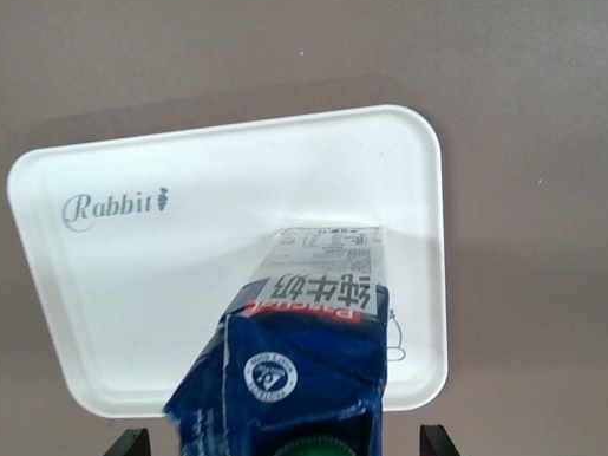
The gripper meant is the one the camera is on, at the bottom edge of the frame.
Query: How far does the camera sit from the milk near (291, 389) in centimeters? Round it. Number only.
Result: 14
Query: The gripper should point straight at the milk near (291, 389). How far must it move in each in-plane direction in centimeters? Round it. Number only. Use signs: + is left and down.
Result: [0, -2]
